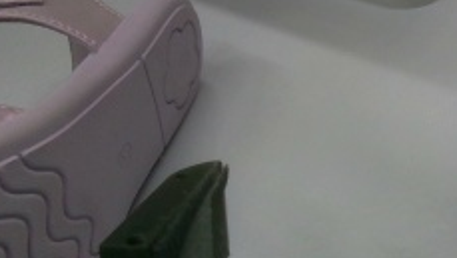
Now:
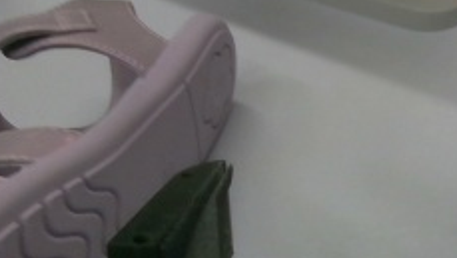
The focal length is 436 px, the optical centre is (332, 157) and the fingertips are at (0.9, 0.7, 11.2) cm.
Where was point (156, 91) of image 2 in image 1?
[108, 67]
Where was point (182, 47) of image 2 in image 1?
[138, 21]
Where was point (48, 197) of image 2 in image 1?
out of view
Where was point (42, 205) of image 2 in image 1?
out of view
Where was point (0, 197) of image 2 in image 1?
out of view
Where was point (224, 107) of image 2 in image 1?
[189, 87]
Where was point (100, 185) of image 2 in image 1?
[42, 164]
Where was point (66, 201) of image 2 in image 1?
[0, 180]
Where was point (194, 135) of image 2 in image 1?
[155, 115]
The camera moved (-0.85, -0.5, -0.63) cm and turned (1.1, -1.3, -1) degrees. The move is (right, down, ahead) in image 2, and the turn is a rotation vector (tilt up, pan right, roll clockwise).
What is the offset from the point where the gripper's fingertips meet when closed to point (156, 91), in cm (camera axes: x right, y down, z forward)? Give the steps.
Same point in image 1: (108, 67)
Lens distortion: small
With the camera's turn undone = (108, 67) rotated by (-1.1, 1.3, 1) degrees = (123, 73)
Disparity in x = 123 - 156 = -33 px
Pixels from centre = 123 - 332 = -209 px
Depth = (focal length · move right - pixels from centre · move ahead) / disparity = (436 · (-0.85) - (-209) · (-0.63)) / (-33) = (-370.6 - 131.67) / (-33) = -502.27 / (-33) = 15.2 cm
Right of the camera = (x - centre x) · depth / focal length = (156 - 332) · 15.2 / 436 = -6.1 cm
Down from the camera = (y - centre y) · depth / focal length = (91 - 157) · 15.2 / 436 = -2.3 cm
Offset = (right, down, depth) - fingertips = (-6.1, -2.3, 15.2) - (0.9, 0.7, 11.2) = (-7.0, -3.0, 4.0) cm
Would the fingertips close on that exact spot? no
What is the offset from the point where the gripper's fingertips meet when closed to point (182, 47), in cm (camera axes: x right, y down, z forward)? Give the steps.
Same point in image 1: (138, 21)
Lens distortion: small
With the camera's turn undone = (138, 21) rotated by (-1.1, 1.3, 1) degrees = (153, 28)
Disparity in x = 153 - 182 = -29 px
Pixels from centre = 153 - 332 = -179 px
Depth = (focal length · move right - pixels from centre · move ahead) / disparity = (436 · (-0.85) - (-179) · (-0.63)) / (-29) = (-370.6 - 112.77) / (-29) = -483.37 / (-29) = 16.7 cm
Right of the camera = (x - centre x) · depth / focal length = (182 - 332) · 16.7 / 436 = -5.7 cm
Down from the camera = (y - centre y) · depth / focal length = (47 - 157) · 16.7 / 436 = -4.2 cm
Offset = (right, down, depth) - fingertips = (-5.7, -4.2, 16.7) - (0.9, 0.7, 11.2) = (-6.6, -4.9, 5.5) cm
Would the fingertips close on that exact spot? no
